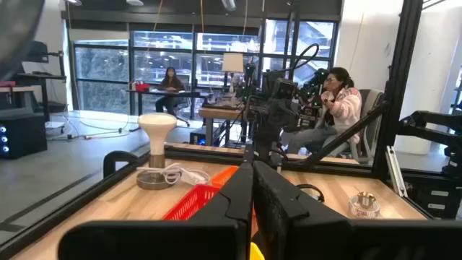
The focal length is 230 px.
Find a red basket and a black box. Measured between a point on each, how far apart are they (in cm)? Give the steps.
Red basket: pixel (203, 192), depth ≈ 47.3 cm
Black box: pixel (23, 134), depth ≈ 281.8 cm
Difference in the image plane ≈ 249.0 cm
Depth difference = 281.8 - 47.3 = 234.5 cm
Total distance = sqrt(difference in the image plane^2 + depth difference^2) = sqrt(249.0^2 + 234.5^2) = 342.0 cm
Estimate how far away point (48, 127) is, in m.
3.63
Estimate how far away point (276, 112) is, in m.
0.56
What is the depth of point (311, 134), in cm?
219.4
